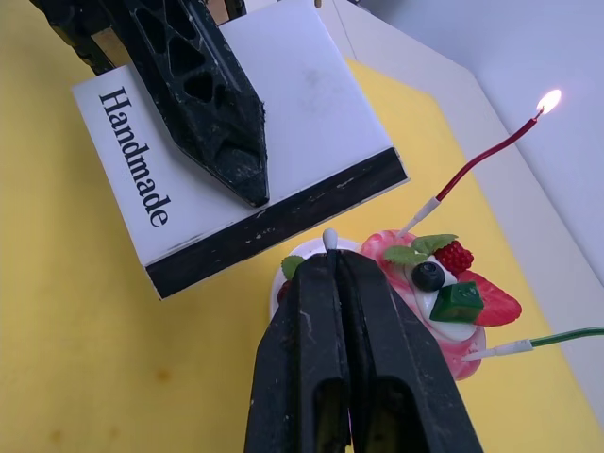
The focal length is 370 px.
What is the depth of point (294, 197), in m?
0.11
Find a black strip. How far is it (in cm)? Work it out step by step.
Position in the image: (284, 222)
Opposite edges: (154, 283), (400, 163)
Apparent size = sqrt((400 - 154)^2 + (283 - 163)^2) = 274 px
Real size ≈ 8.2 cm
Distance from the camera = focal length * real size / apparent size = 370 * 8.2 / 274 = 11.1 cm
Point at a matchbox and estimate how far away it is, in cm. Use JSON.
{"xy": [302, 123], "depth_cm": 11.3}
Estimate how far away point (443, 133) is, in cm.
48.3
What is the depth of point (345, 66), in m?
0.12
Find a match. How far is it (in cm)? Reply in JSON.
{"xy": [330, 240], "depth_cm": 11.0}
